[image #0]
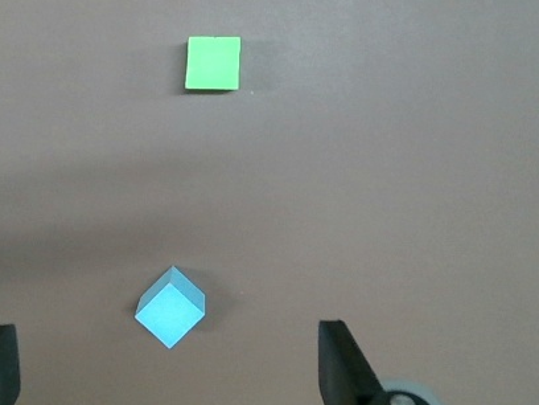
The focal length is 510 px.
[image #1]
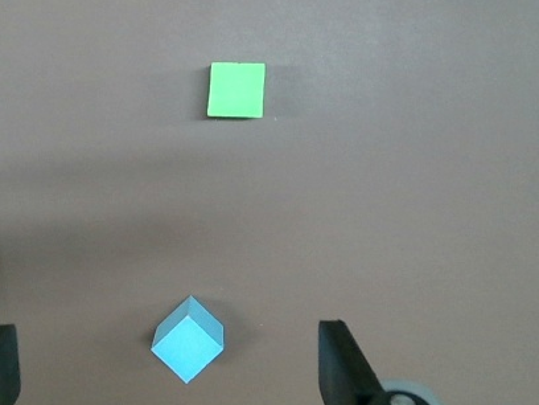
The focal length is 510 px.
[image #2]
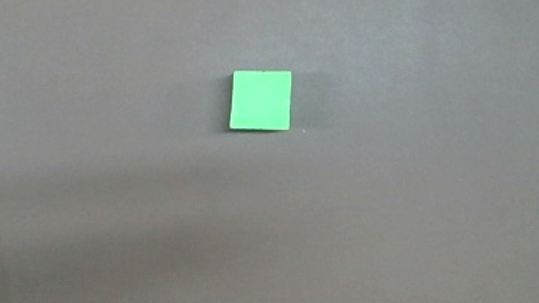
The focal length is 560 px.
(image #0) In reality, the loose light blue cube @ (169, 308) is 8 centimeters wide.
